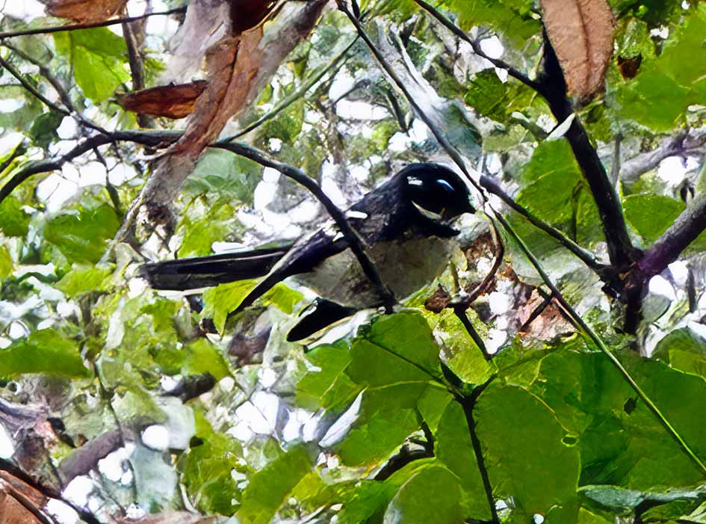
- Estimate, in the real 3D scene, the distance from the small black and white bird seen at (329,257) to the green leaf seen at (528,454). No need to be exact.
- 107 mm.
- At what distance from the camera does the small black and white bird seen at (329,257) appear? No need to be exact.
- 374 mm.
